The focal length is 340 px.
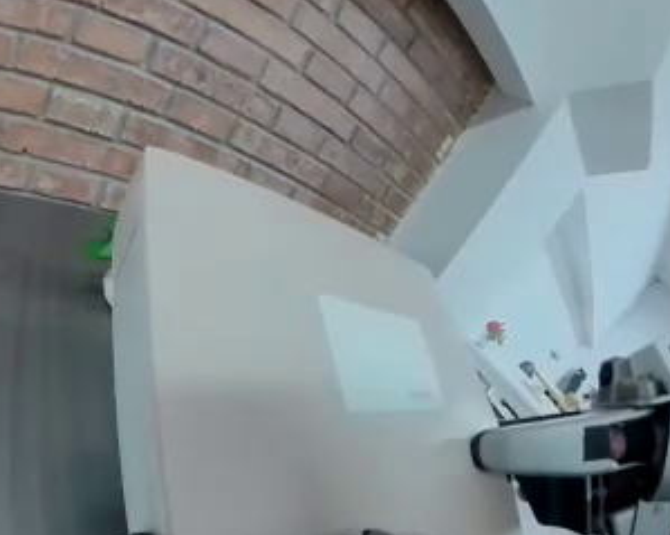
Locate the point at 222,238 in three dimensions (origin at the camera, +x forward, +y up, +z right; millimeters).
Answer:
(114, 11, -38)

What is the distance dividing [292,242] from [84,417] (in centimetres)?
20.7

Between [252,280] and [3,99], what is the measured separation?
1.819 ft

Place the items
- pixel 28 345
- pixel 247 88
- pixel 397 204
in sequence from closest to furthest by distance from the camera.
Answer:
pixel 28 345, pixel 247 88, pixel 397 204

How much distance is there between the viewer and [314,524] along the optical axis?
3.07 inches

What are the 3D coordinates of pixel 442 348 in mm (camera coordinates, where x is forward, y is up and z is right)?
(168, -38, 55)

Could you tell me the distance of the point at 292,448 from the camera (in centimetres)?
8.7

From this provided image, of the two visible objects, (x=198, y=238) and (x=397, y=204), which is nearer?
(x=198, y=238)

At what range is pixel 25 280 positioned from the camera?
0.27m

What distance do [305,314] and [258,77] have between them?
591 millimetres

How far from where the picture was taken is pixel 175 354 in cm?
8.1

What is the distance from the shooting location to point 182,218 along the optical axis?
110 mm

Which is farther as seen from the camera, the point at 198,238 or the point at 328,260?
the point at 328,260

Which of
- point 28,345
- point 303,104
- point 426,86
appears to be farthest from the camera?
point 426,86

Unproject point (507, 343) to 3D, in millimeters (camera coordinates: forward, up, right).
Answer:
(2086, -429, 1107)

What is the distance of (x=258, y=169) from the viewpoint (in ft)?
2.19

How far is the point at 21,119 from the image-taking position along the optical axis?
1.221 feet

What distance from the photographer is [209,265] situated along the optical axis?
10.5 cm

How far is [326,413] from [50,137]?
0.58m

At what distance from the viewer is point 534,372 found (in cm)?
293.2

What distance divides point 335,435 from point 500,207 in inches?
34.76

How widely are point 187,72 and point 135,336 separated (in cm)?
56.4

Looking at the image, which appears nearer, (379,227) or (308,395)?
(308,395)
